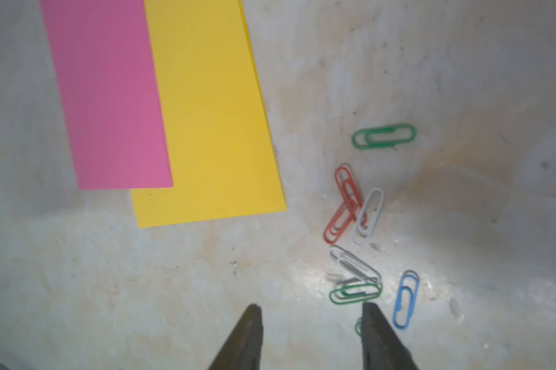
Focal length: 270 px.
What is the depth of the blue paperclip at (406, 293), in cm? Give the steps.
Real size ≈ 2.9 cm
Edge pixels: (399, 329), (412, 270)
Size in the image = √((412 − 399)² + (329 − 270)²) = 60 px
Depth = focal length × real size / size in the image = 270 × 2.9 / 60 = 13.1 cm
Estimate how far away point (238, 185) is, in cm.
16.2
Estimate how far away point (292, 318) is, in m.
0.16
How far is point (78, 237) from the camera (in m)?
0.28
